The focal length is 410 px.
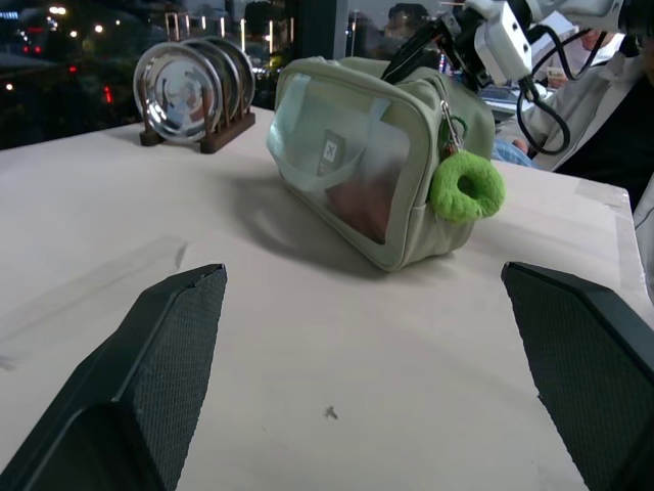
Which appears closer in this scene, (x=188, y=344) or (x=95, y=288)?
(x=188, y=344)

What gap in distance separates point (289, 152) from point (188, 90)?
0.31 metres

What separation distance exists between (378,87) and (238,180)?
26.0cm

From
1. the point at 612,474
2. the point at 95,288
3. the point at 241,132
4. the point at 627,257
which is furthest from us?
the point at 241,132

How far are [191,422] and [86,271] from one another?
0.991 feet

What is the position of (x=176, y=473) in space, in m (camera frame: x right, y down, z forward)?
(-0.026, 0.039, 0.068)

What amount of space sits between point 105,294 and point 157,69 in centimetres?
43.6

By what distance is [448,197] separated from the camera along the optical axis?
31.4 centimetres

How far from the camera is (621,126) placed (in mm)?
878

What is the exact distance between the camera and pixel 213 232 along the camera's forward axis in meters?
0.40

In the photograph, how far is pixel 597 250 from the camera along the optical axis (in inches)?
17.26

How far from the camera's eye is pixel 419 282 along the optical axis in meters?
0.35

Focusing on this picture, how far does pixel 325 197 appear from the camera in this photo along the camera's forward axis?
0.39m

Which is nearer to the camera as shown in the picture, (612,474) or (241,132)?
(612,474)

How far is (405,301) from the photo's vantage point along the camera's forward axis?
329 mm

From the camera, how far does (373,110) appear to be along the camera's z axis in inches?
12.76

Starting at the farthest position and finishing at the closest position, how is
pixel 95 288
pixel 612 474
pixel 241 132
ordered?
1. pixel 241 132
2. pixel 95 288
3. pixel 612 474

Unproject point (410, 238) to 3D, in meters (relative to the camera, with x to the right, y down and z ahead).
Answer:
(0.066, -0.007, 0.330)

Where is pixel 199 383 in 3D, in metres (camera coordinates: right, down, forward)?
(-0.027, 0.028, 0.082)

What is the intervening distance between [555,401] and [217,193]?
1.457 ft

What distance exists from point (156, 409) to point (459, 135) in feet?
1.01

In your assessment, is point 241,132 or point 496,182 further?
point 241,132

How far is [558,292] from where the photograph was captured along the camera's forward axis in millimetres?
80
